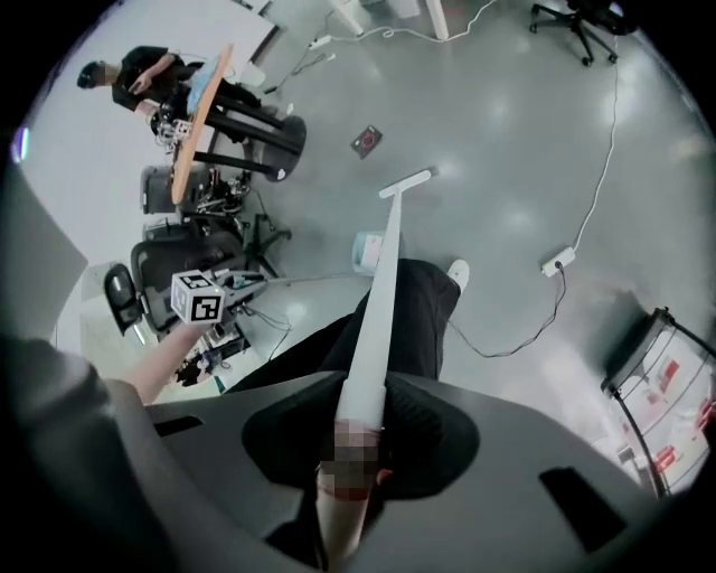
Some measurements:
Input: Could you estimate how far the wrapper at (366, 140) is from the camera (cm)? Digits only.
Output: 81.7
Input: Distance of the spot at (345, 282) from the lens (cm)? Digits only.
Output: 112.9
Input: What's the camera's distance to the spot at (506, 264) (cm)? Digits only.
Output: 66.3
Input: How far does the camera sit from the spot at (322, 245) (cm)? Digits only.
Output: 113.7
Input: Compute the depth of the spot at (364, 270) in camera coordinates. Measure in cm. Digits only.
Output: 99.4
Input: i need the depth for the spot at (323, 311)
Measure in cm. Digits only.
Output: 129.2
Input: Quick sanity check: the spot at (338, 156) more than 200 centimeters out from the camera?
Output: No
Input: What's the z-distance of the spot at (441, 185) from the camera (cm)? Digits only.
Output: 71.5
